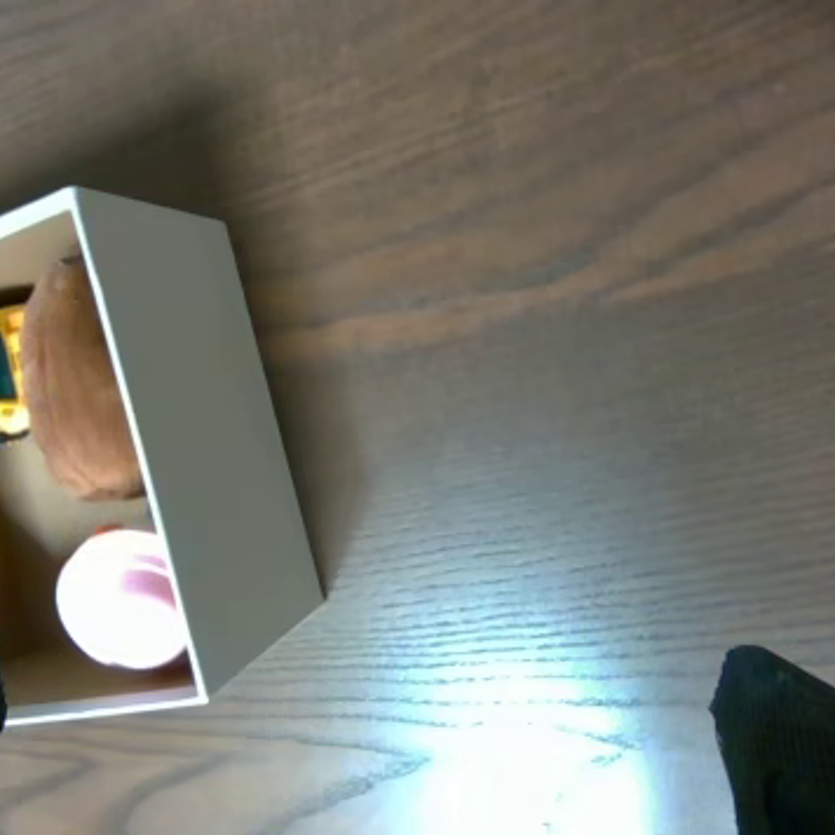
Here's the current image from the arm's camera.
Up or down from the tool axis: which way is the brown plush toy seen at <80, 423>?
Down.
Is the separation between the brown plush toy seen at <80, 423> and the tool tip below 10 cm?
No.
